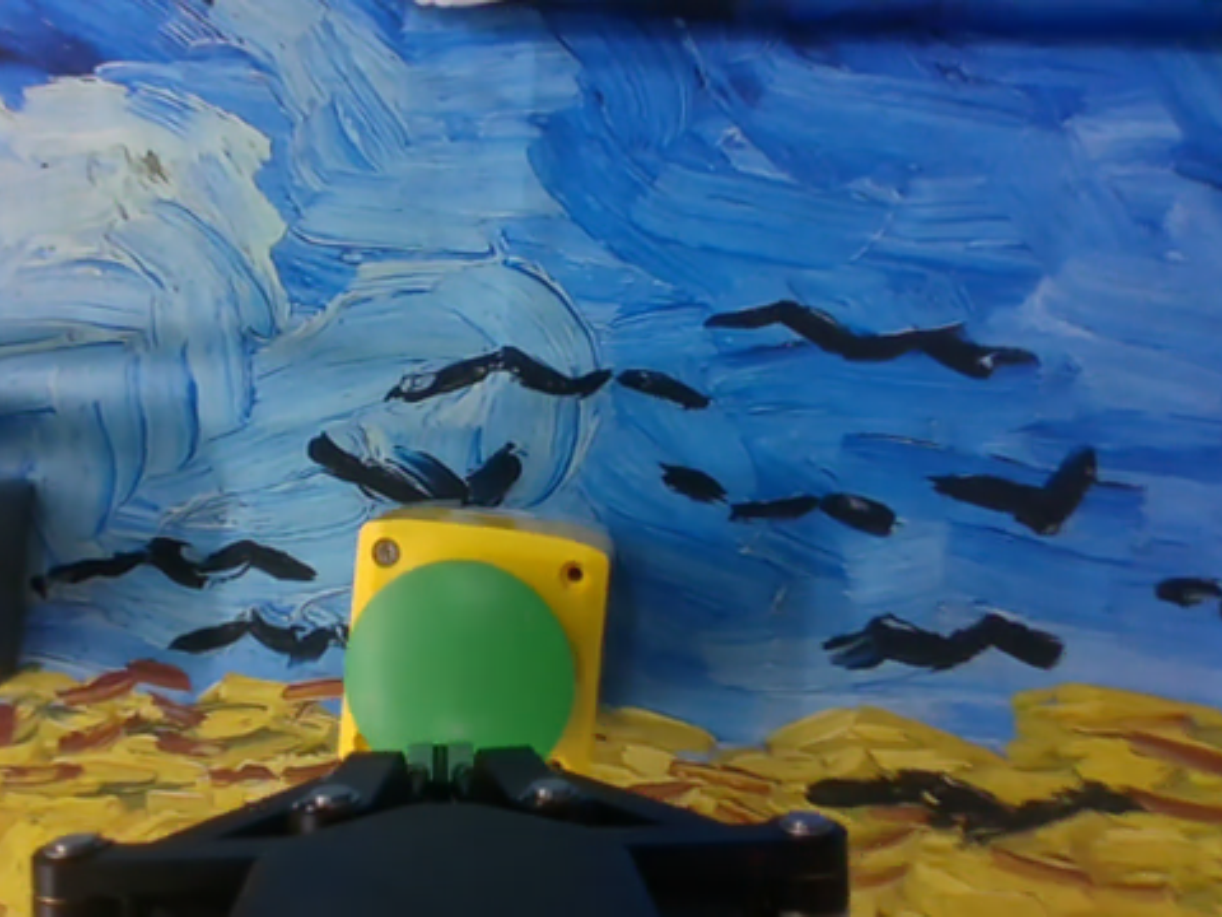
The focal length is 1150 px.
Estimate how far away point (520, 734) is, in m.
0.291
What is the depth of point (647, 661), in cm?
37.1
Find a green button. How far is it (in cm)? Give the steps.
Location: (456, 650)
Edge pixels: (348, 653), (572, 660)
Span in pixels = √((572 − 348)² + (660 − 653)²) = 224 px
Actual span ≈ 5.8 cm
Distance from the camera = focal length × actual span / span in pixels = 1150 × 5.8 / 224 = 29.8 cm
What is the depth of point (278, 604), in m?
0.386
